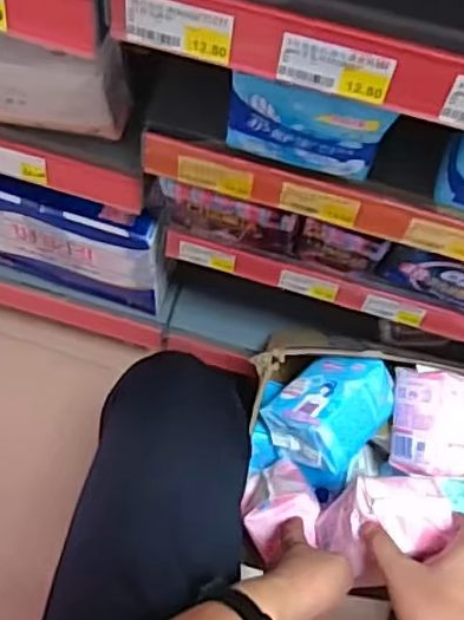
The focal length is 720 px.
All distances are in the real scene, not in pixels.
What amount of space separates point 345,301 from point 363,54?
1.286ft

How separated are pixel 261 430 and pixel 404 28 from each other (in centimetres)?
51.1

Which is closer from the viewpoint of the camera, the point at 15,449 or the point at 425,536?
the point at 425,536

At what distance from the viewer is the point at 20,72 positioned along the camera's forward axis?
21.78 inches

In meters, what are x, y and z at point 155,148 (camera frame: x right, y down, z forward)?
(-0.059, -0.124, 0.552)

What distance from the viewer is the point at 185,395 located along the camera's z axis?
61.3 centimetres

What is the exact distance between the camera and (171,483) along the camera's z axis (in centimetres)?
55.5

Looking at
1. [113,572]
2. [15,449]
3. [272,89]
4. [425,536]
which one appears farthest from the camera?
[15,449]

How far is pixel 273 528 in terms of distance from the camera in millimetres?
705

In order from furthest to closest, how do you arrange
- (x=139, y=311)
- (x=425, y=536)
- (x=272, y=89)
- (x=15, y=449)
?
(x=15, y=449), (x=139, y=311), (x=425, y=536), (x=272, y=89)

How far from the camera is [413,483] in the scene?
65.6 cm

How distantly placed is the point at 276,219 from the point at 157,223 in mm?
209

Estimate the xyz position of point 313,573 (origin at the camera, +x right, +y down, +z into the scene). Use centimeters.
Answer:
(6.2, 20.1, 54.7)

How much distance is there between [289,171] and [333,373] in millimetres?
288

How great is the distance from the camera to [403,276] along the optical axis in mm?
691

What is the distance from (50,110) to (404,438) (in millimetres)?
472

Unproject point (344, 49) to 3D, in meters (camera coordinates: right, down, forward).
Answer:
(0.058, -0.136, 0.378)

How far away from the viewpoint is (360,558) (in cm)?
63.8

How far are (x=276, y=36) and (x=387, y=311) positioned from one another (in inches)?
15.92

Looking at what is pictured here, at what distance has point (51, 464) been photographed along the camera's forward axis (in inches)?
44.96

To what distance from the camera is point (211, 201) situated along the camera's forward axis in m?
0.63

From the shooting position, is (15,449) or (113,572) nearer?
(113,572)
